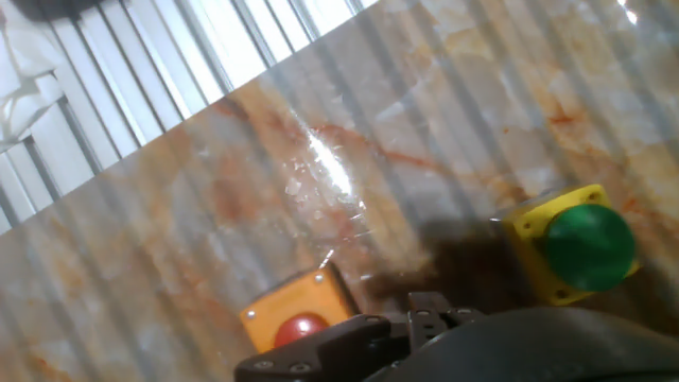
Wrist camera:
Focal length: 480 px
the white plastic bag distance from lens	429 mm
